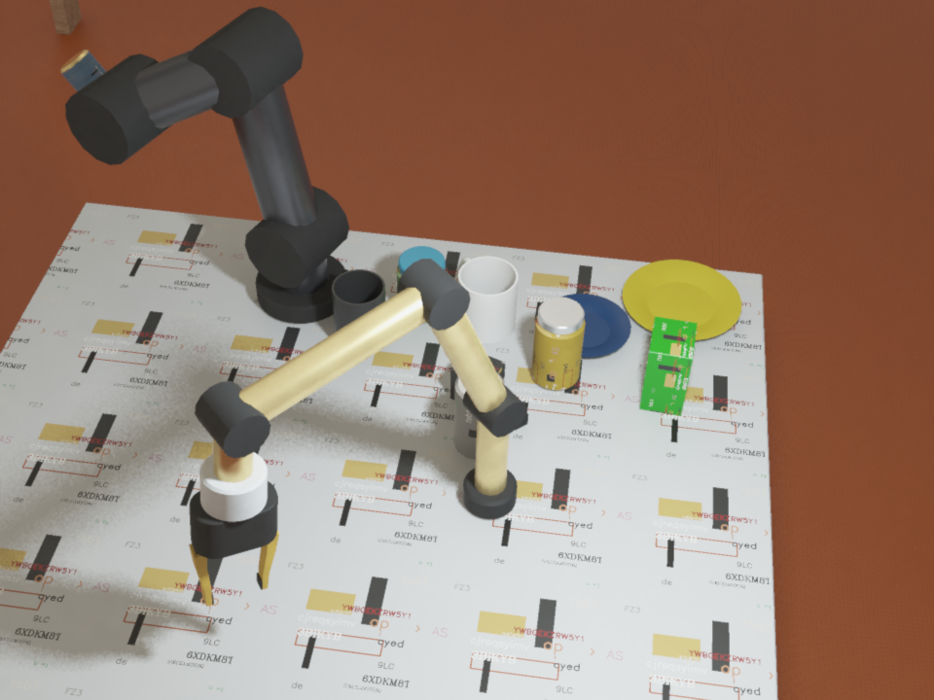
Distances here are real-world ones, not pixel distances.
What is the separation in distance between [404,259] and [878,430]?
4.779 ft

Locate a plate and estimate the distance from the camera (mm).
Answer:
[682, 297], 1994 mm

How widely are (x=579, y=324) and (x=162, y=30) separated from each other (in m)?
2.699

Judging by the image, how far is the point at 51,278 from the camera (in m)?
2.000

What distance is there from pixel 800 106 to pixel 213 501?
2909mm

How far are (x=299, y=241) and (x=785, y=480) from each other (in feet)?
4.581

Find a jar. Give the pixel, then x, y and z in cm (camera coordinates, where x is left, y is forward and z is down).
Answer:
(557, 343), at (-12.7, 177.7, -0.9)

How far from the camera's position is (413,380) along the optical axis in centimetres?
186.0

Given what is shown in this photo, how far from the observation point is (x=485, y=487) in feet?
5.437

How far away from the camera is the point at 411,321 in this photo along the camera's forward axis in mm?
1341

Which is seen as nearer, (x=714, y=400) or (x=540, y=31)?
(x=714, y=400)

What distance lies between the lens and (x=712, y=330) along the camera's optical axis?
193.0 centimetres

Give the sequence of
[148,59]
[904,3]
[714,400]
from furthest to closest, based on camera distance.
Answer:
[904,3], [714,400], [148,59]

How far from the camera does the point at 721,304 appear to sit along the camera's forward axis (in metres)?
1.977

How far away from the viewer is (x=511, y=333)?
6.342 ft

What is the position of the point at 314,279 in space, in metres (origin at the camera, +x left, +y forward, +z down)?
(0.229, 1.920, -0.106)

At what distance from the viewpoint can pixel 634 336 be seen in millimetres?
1934

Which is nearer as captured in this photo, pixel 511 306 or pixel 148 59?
pixel 148 59

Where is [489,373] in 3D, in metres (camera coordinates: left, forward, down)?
(-0.027, 1.491, 0.028)
